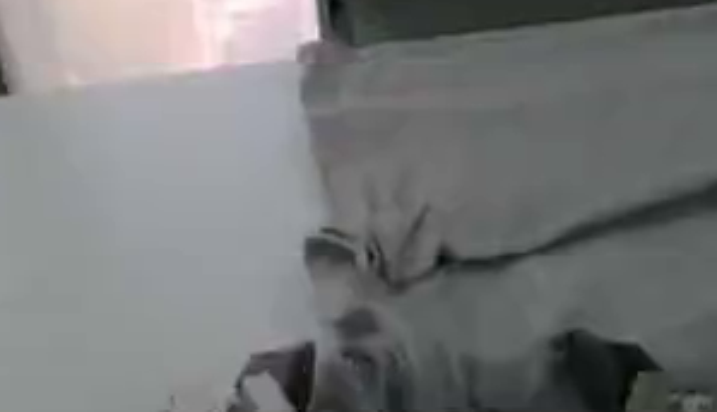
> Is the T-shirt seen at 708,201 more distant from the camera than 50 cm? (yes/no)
No.
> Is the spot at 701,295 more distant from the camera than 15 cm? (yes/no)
Yes.
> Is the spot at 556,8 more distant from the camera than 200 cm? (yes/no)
No.
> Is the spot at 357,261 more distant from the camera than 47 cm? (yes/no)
No.
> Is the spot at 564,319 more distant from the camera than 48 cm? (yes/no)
No.
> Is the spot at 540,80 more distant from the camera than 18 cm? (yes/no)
Yes.
